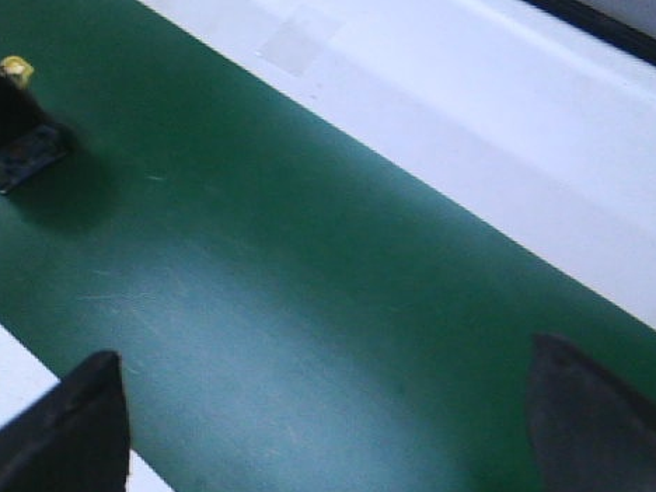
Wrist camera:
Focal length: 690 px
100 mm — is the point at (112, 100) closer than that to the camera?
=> No
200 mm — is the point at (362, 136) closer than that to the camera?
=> No
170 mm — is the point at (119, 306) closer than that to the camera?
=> No
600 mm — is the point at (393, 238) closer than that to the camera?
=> Yes
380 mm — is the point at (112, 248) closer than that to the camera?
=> Yes
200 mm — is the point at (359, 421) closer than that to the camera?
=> No
